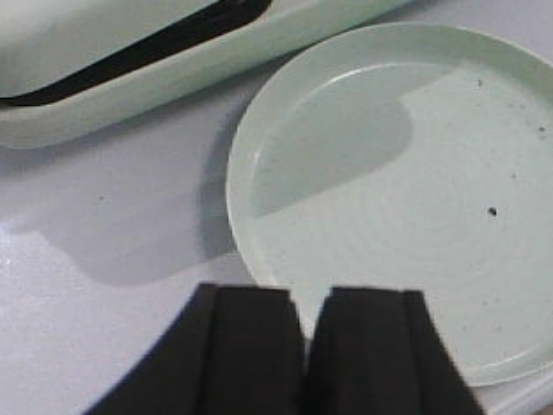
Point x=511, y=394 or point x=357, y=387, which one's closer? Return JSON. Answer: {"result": "point x=357, y=387"}
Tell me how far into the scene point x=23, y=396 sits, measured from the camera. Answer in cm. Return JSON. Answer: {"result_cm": 36.0}
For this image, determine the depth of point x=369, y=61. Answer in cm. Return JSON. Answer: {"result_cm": 43.0}
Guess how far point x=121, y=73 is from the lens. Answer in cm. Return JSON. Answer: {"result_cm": 36.2}
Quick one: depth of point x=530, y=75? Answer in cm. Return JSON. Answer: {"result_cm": 42.1}
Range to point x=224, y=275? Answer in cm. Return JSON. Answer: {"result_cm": 38.5}
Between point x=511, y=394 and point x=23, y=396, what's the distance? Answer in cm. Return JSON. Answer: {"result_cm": 19.7}
